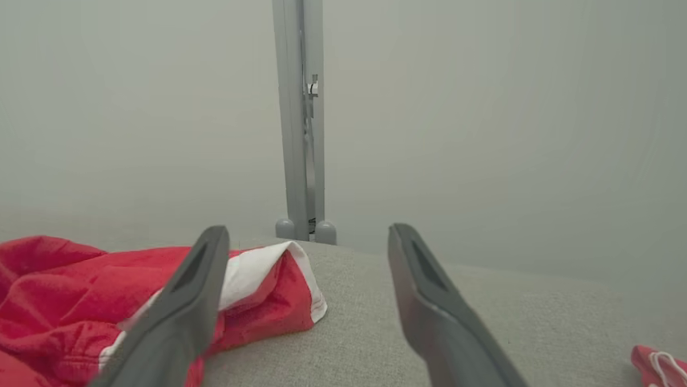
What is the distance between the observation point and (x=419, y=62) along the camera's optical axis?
56.0 cm

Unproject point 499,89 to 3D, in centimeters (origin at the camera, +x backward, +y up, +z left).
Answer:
(-54.9, 13.8, -20.6)

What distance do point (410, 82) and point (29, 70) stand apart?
0.720 m

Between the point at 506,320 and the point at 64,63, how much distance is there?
813 mm

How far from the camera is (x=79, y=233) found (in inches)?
16.48

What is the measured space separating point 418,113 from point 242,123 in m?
0.283

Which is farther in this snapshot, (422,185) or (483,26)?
(422,185)

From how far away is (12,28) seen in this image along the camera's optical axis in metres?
0.677

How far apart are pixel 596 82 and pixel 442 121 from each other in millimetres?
186

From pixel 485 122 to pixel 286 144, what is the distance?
0.302m

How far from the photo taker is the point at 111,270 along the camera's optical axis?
8.56 inches

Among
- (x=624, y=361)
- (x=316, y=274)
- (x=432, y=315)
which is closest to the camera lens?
(x=432, y=315)

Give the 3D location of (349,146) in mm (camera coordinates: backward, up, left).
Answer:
(-634, 74, -8)

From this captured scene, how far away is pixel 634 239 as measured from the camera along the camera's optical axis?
0.578 m

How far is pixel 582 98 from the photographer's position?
529 millimetres

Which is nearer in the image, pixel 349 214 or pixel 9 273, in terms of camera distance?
pixel 9 273

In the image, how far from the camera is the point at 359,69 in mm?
584

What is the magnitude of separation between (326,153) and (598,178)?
38.2cm

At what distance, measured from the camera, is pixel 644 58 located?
1.627ft

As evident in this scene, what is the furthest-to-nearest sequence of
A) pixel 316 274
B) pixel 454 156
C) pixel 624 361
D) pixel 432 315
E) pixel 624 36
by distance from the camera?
1. pixel 454 156
2. pixel 624 36
3. pixel 316 274
4. pixel 624 361
5. pixel 432 315

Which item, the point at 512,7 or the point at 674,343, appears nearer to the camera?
the point at 674,343

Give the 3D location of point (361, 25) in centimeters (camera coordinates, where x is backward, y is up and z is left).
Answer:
(-56.1, 23.4, -2.5)

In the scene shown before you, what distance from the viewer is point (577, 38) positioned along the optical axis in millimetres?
506
